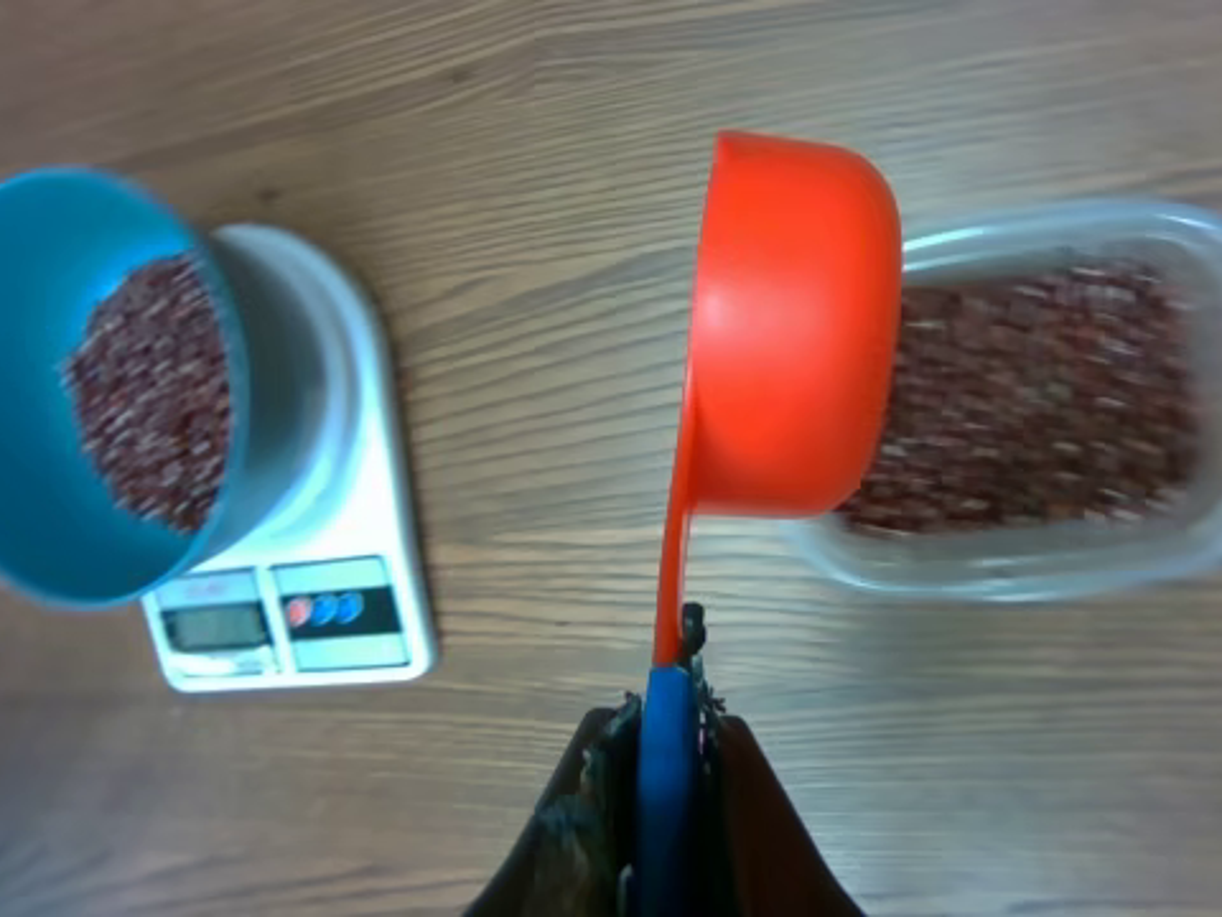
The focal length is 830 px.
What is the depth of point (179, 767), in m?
0.444
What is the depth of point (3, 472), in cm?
35.4
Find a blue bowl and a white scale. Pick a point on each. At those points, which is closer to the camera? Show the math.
Blue bowl: at (54, 233), depth ≈ 34.0 cm
White scale: at (299, 612), depth ≈ 39.4 cm
Depths: 34.0 < 39.4
Closer: blue bowl
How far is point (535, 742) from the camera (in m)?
0.388
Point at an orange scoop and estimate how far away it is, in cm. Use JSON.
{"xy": [795, 289], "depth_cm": 11.6}
